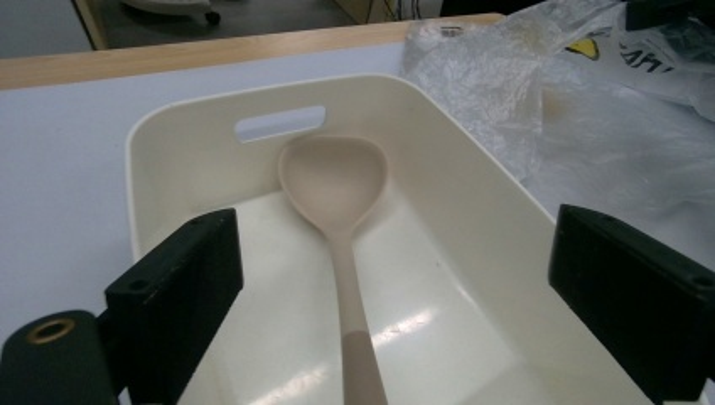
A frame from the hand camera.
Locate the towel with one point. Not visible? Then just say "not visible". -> not visible
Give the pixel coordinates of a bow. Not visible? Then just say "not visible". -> not visible
The spoon at column 333, row 181 — depth? No need to be exact. Write numbers in words. Not visible? Then just say "not visible". -> Three hundred millimetres.
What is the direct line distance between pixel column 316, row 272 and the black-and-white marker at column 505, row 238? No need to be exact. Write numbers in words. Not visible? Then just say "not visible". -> not visible
Is the camera closer to pixel column 360, row 345 than to pixel column 127, row 108? Yes or no? -> Yes.
